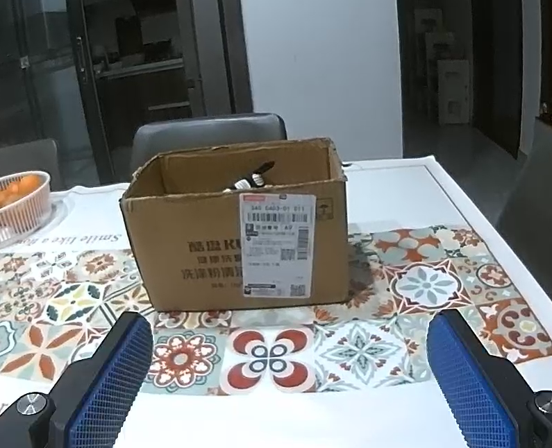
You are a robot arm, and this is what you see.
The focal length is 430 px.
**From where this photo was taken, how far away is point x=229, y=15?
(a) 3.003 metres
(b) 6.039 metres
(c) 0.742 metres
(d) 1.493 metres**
d

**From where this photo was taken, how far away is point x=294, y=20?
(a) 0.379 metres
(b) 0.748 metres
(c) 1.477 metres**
c

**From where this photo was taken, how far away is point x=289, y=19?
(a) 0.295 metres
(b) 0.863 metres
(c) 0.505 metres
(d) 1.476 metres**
d

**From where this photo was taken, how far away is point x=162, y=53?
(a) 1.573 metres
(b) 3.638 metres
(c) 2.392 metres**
b

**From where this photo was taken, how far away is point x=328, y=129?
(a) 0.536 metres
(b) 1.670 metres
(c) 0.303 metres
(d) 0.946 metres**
b

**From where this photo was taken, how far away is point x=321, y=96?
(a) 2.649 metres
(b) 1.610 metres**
b

